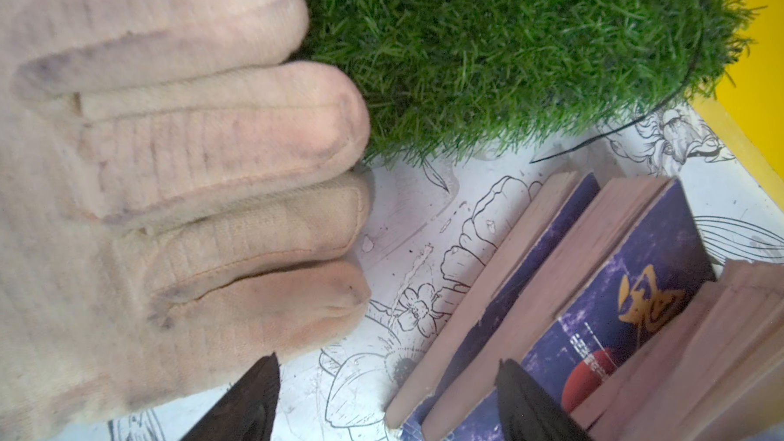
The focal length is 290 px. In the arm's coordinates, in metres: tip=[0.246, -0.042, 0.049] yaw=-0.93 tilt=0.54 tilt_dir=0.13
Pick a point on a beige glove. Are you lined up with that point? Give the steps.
Beige glove: pixel (143, 202)
Spot straight below the gripper: (359, 331)
Offset right in the image ≈ -0.070 m
Offset up in the image ≈ 0.052 m
Image right, in the arm's axes = (cos(yaw), sin(yaw)) = (cos(-0.93), sin(-0.93)) = (0.598, -0.802)
Image up, in the arm's axes = (-sin(yaw), cos(yaw)) = (0.802, 0.598)
Move = offset right × image right + offset up × image up = -0.070 × (0.598, -0.802) + 0.052 × (0.802, 0.598) = (0.000, 0.087) m
New position = tip + move = (0.246, -0.042) + (0.000, 0.087) = (0.246, 0.045) m
Distance to move = √(0.000² + 0.087²) = 0.087 m
Lined up (within 0.02 m)? 0.087 ≥ 0.02, so no
